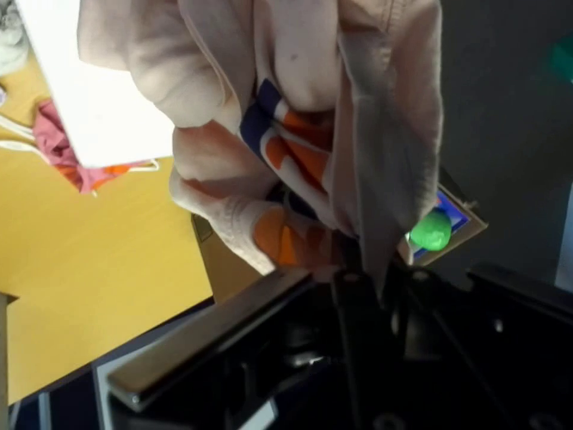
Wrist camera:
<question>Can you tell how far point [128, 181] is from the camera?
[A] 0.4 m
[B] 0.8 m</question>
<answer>[B] 0.8 m</answer>
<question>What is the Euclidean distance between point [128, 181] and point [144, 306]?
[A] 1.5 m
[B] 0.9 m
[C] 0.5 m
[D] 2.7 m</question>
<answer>[C] 0.5 m</answer>
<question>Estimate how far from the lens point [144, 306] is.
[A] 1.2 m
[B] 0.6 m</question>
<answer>[A] 1.2 m</answer>
